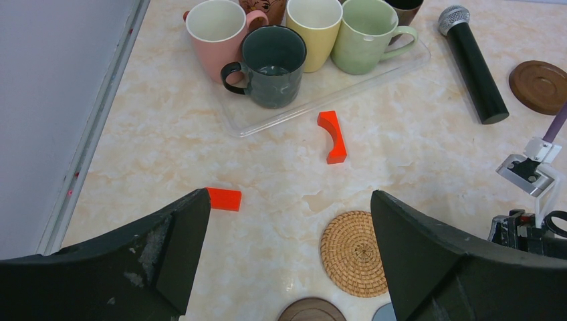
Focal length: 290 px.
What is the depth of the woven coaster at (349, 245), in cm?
35.2
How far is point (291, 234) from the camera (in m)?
0.380
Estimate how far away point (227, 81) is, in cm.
41.1
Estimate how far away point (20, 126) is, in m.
0.366
